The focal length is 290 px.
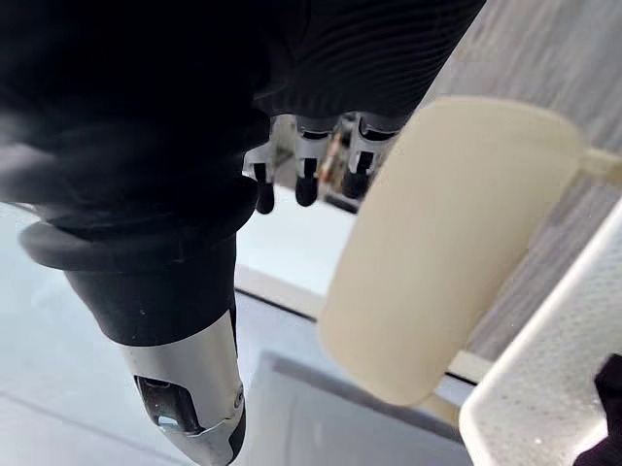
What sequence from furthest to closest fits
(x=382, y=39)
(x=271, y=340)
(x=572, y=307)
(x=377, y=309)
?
(x=271, y=340), (x=377, y=309), (x=572, y=307), (x=382, y=39)

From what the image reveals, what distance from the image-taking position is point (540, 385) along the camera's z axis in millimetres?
313

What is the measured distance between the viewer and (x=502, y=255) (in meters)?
0.341

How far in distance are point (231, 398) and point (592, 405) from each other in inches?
16.34

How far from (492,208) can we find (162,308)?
366mm

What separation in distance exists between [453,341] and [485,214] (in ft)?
0.545

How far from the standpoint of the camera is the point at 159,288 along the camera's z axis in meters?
0.058

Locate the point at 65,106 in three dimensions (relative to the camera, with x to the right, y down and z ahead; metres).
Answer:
(-0.031, -0.018, 0.038)

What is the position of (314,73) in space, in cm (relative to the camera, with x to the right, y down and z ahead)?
(0.3, -4.3, 7.3)

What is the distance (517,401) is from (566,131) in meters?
0.292

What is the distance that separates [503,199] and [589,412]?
0.244 meters

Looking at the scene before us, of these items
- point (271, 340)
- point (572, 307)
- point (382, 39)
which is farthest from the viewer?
point (271, 340)

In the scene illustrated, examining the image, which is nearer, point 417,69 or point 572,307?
point 417,69

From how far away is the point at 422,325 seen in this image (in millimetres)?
386

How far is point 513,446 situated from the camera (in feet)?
1.070

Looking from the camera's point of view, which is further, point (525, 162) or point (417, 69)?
point (525, 162)

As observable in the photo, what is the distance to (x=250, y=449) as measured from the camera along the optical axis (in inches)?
17.32

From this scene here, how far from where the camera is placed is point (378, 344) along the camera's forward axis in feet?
1.340

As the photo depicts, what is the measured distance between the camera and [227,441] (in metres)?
0.081

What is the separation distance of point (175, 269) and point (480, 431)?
0.419m

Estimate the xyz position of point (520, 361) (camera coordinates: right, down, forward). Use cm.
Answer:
(23.4, 12.6, 31.4)

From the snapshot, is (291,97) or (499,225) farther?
(499,225)

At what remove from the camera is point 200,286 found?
0.204 ft
